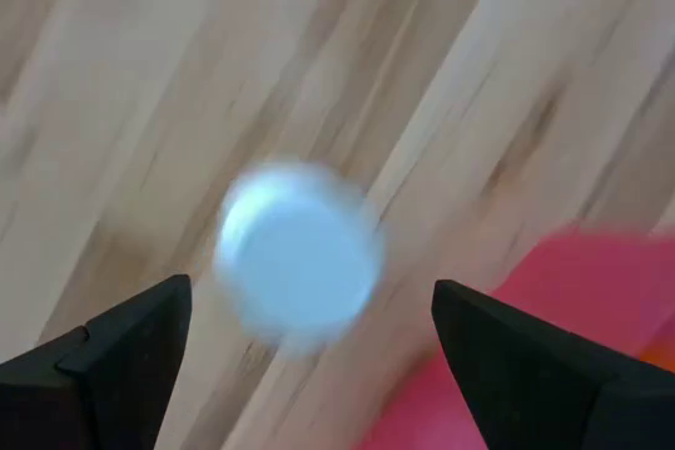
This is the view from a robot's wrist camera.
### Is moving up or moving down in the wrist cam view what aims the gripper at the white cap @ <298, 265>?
Up

